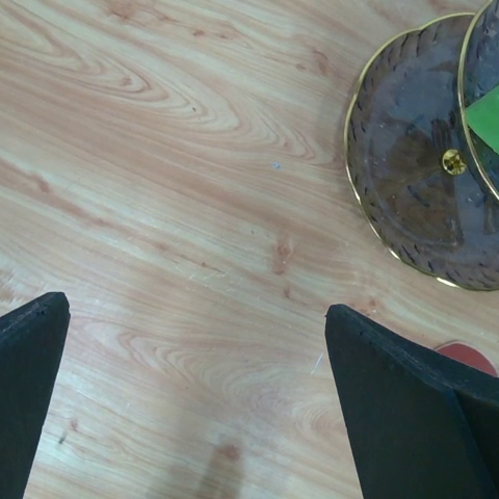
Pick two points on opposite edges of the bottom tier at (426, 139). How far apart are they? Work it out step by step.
True span ~ 22.5 cm
Opposite edges: (389, 43), (485, 289)
Apparent span = sqrt((485 - 389)**2 + (289 - 43)**2) = 264 px
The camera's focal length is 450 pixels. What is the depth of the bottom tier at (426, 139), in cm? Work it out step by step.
Distance from the camera = focal length * true span / apparent span = 450 * 22.5 / 264 = 38.4 cm
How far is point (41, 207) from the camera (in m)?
0.372
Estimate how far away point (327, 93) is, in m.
0.404
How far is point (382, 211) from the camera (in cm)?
38.5
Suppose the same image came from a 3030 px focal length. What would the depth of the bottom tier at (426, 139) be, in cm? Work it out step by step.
Distance from the camera = focal length * true span / apparent span = 3030 * 22.5 / 264 = 258.2 cm
